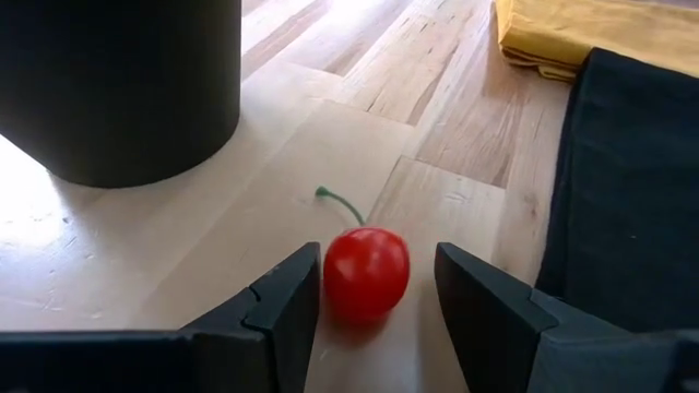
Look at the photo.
Question: If the black cloth at <632, 187> swapped spots with whatever lies at the centre of the frame, would the centre item head right or left?
(a) right
(b) left
Answer: a

Question: Splitting the image down the middle, would the left piece hold more or less of the black cloth at <632, 187> than the right piece?
(a) less
(b) more
Answer: a

